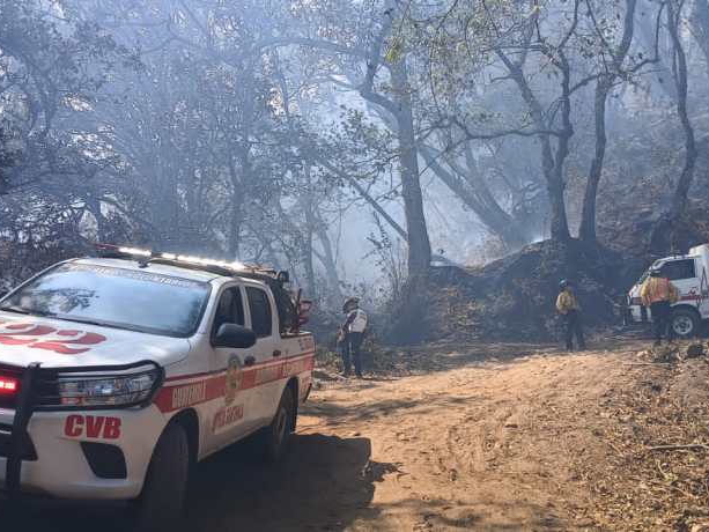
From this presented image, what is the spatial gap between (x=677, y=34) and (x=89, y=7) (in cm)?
1801

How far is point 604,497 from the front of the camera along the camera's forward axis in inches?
257

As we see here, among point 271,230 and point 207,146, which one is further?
point 271,230

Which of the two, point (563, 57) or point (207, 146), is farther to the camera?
point (207, 146)

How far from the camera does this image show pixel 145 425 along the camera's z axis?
477 centimetres

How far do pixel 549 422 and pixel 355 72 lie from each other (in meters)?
26.7

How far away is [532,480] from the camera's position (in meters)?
7.01

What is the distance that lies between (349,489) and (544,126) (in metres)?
20.1

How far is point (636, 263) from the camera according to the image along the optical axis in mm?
24677

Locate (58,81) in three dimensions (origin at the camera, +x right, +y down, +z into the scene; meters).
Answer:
(-7.80, -4.87, 22.53)

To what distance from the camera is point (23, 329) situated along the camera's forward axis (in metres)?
5.33

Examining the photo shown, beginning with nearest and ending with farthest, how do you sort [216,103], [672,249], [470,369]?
[470,369] < [672,249] < [216,103]

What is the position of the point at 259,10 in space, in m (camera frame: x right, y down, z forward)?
(-3.47, -9.36, 31.18)

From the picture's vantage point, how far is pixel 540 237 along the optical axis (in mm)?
34927

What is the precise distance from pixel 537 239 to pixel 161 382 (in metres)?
31.1

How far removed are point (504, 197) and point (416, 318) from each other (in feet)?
60.8

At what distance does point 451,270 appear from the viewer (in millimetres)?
27420

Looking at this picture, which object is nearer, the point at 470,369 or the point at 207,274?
the point at 207,274

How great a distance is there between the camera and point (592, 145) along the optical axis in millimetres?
36648

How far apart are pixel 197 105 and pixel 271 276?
68.9ft

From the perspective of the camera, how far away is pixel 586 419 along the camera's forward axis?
29.6ft

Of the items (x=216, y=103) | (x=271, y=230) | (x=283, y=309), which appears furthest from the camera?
(x=271, y=230)

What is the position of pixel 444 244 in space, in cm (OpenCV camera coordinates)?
(686, -162, 6417)
